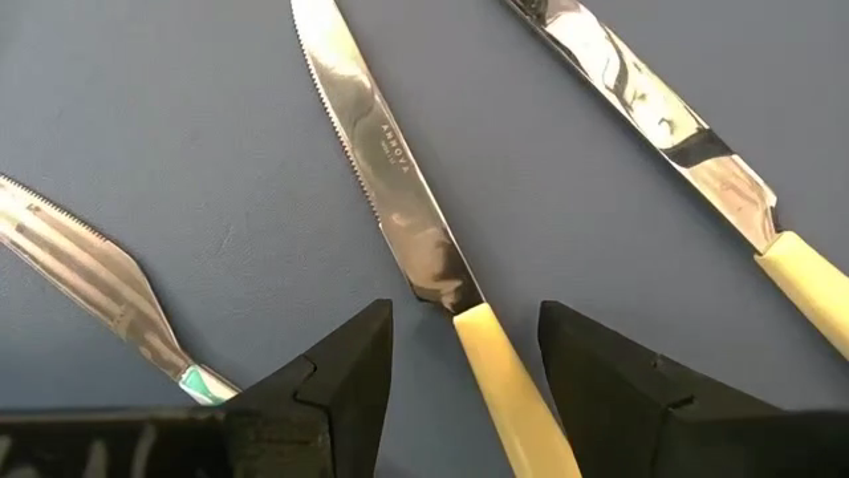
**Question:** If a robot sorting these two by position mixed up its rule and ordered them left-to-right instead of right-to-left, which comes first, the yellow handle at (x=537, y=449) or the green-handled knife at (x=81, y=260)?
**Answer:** the green-handled knife

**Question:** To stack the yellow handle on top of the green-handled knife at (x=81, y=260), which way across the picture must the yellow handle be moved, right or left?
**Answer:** left

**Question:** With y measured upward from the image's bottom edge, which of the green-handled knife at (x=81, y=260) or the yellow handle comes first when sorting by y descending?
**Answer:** the green-handled knife

